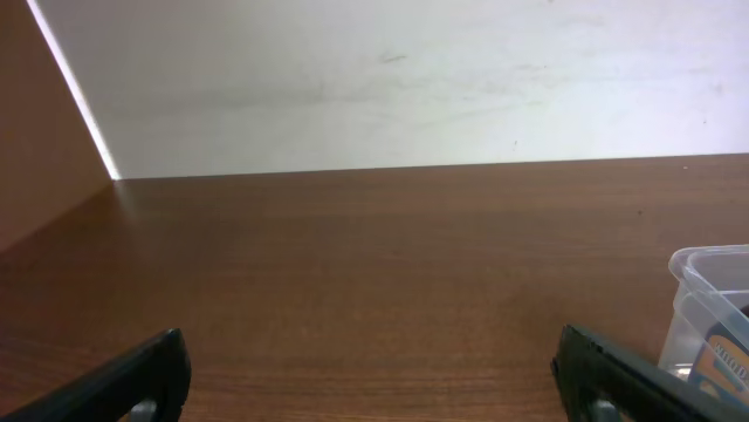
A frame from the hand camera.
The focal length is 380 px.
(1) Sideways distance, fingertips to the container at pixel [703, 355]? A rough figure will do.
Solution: right: 19 cm
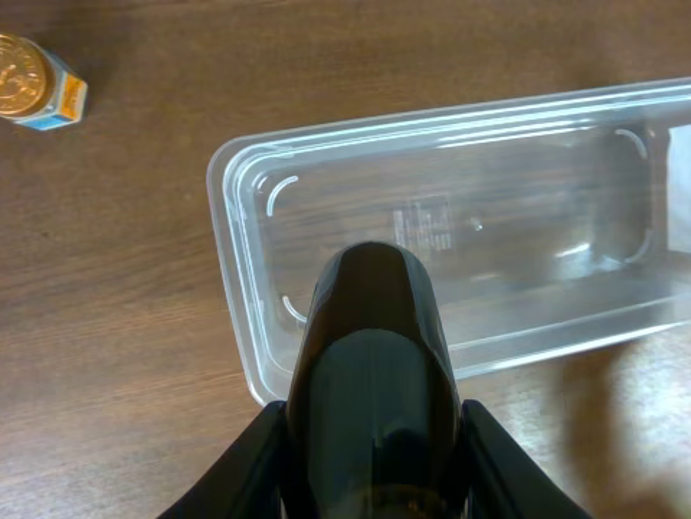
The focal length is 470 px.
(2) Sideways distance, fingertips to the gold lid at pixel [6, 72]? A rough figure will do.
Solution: left: 18 cm
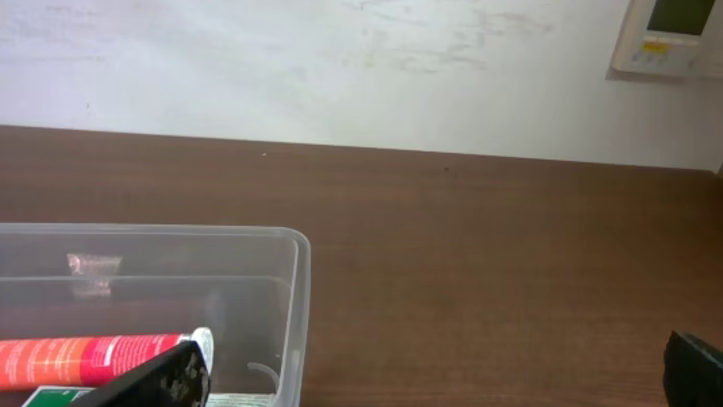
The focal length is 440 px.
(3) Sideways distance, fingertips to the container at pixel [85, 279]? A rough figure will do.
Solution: left: 20 cm
